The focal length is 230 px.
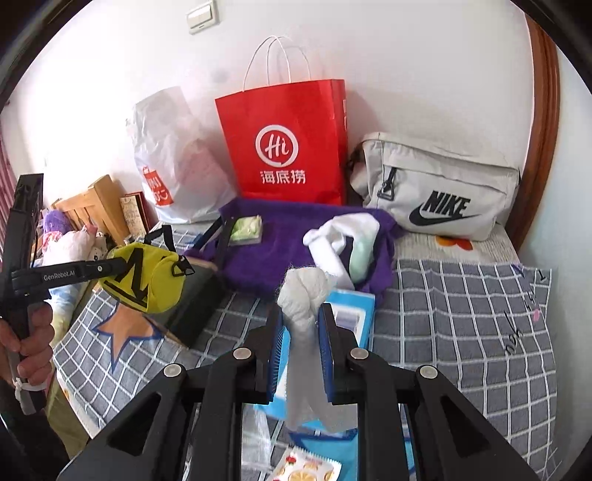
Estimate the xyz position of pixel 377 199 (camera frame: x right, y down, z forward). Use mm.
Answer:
(142, -98, 401)

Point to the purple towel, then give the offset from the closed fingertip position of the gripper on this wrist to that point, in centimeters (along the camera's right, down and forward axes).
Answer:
(289, 237), offset (-2.3, -6.4, 29.7)

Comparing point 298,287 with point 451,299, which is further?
point 451,299

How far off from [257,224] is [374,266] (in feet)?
0.75

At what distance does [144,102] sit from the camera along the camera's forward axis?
0.28 metres

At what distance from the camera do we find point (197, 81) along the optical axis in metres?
0.41

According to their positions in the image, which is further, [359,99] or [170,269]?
[359,99]

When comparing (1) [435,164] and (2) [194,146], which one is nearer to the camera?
(1) [435,164]

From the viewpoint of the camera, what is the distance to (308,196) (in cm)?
44.7

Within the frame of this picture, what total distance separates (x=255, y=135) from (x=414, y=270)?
0.37m

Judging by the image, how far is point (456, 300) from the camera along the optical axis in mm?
285

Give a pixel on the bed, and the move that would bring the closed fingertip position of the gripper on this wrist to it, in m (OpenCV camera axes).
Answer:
(463, 315), offset (0.237, 0.056, 0.135)

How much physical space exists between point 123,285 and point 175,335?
3.86 inches

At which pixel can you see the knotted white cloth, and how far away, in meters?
(305, 296), 0.121 meters

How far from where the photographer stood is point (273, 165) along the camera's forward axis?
1.381 feet

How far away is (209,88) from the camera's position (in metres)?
0.43

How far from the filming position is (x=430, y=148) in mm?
319

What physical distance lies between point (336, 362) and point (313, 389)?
0.04 metres

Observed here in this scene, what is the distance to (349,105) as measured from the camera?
404 millimetres

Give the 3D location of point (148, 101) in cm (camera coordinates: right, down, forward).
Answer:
(-28.5, -28.3, 28.6)
